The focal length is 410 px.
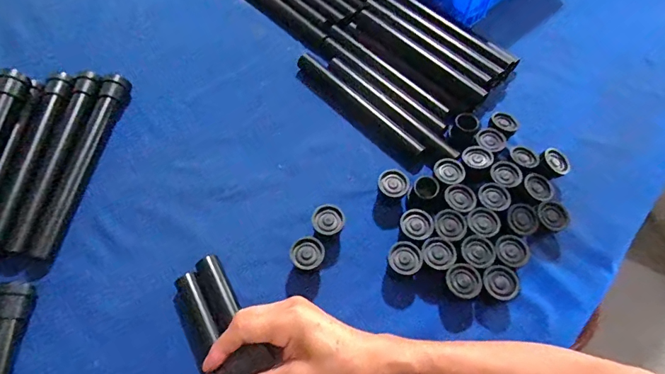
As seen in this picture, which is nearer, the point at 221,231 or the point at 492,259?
the point at 492,259

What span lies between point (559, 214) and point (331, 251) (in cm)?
25.7

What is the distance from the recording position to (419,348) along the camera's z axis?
35.1 cm

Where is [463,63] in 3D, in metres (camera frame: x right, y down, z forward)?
(0.177, -0.166, 0.549)

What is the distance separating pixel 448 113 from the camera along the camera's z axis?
527mm

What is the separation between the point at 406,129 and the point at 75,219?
1.329 feet

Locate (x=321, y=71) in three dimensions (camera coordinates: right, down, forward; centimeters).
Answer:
(-1.5, -15.8, 56.1)

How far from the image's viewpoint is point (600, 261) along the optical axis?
0.46m

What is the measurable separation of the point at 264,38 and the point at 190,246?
0.33 metres

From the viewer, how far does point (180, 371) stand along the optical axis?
0.39 meters

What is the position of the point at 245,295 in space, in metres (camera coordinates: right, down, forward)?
(-0.091, 0.114, 0.428)

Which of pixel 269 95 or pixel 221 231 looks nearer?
pixel 221 231

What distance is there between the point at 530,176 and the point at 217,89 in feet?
1.36

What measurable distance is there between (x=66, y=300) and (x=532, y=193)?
1.673 feet

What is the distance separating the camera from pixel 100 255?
444mm

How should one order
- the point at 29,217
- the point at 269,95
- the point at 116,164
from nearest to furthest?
the point at 29,217 < the point at 116,164 < the point at 269,95

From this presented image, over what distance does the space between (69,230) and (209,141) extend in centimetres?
18.6

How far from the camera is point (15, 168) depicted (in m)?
0.47

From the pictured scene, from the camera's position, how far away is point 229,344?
313 millimetres

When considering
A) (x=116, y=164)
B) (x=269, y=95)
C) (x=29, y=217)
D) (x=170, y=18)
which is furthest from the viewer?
(x=170, y=18)

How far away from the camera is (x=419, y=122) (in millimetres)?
521

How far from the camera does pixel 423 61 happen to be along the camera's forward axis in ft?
1.84
